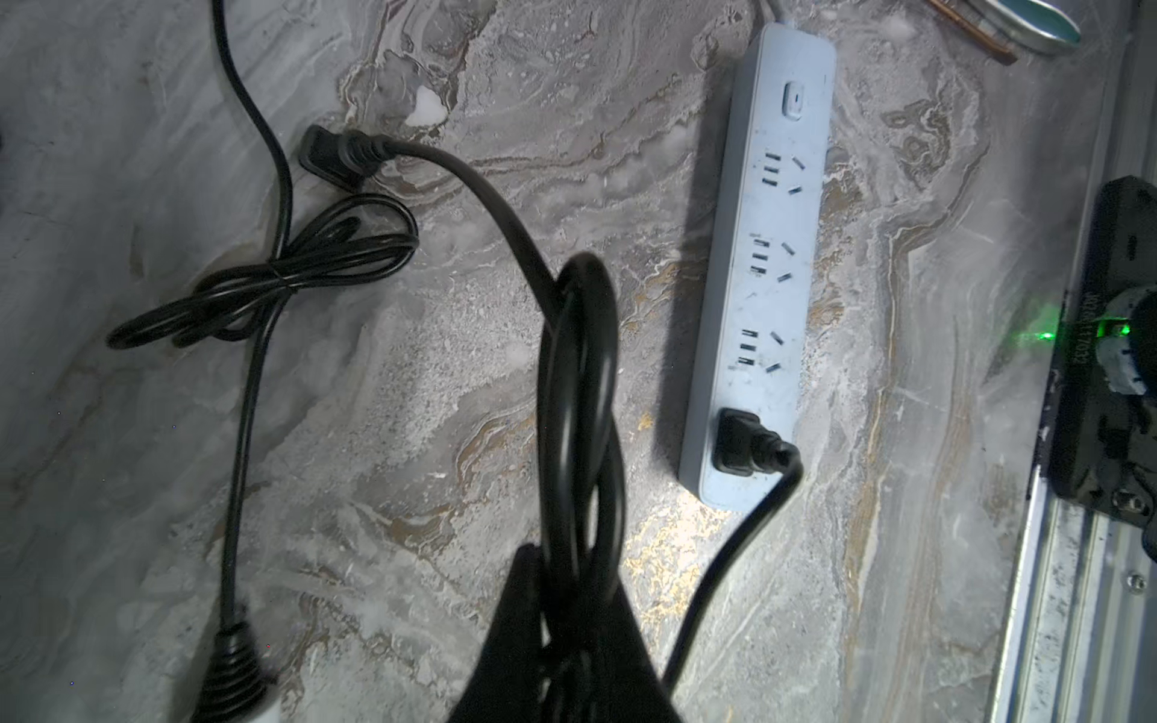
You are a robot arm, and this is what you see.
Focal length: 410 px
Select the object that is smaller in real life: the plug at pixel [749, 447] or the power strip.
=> The plug
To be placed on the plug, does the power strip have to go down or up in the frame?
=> Down
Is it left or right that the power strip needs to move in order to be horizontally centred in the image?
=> Left
